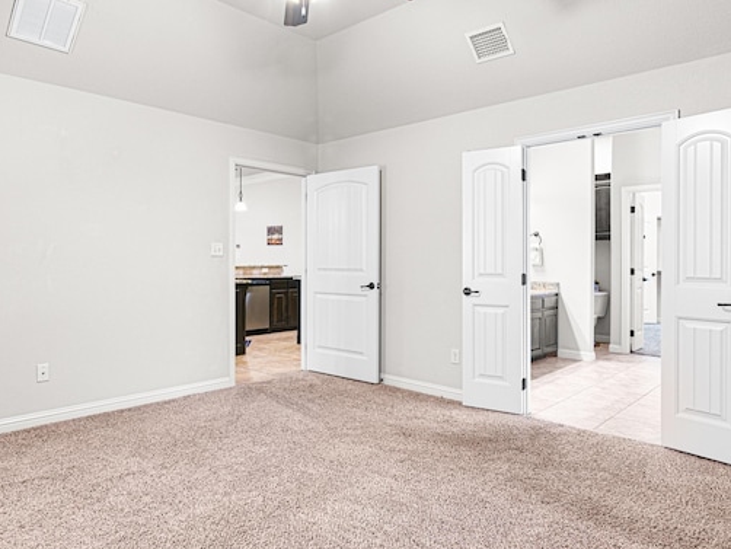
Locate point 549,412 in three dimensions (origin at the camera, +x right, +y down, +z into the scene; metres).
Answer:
(1.49, 1.12, 4.37)

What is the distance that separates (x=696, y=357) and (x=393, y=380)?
253cm

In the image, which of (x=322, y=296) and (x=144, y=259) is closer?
(x=144, y=259)

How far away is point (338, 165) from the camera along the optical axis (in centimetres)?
561

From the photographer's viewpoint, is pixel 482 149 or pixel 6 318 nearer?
pixel 6 318

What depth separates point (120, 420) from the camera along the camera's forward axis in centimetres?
392

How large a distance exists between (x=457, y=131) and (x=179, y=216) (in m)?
2.58

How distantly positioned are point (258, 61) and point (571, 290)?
4.77 m

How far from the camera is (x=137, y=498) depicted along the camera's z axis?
2627mm

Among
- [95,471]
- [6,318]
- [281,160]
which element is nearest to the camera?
[95,471]

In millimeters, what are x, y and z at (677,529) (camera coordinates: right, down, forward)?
(1402, 1147, 2466)

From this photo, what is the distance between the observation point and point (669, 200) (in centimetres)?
346

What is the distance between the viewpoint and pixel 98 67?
3825mm

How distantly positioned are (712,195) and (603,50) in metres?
1.20

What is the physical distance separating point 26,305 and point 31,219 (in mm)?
623

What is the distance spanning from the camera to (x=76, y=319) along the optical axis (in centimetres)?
394

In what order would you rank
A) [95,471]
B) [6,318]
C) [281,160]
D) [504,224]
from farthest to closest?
[281,160] → [504,224] → [6,318] → [95,471]

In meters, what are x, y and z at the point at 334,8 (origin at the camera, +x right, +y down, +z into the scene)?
(-0.25, -2.09, 4.08)

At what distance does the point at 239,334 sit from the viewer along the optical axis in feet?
21.8

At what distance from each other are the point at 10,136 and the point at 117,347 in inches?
69.2

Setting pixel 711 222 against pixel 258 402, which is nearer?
pixel 711 222

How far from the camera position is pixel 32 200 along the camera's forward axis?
3.68 meters

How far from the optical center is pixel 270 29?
172 inches
